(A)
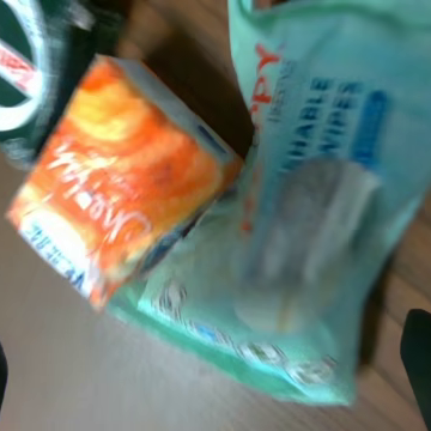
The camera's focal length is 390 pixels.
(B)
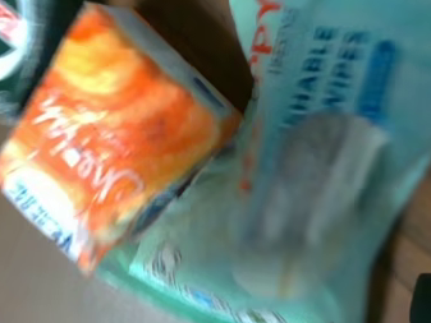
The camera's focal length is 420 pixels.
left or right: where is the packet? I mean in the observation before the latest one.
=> left
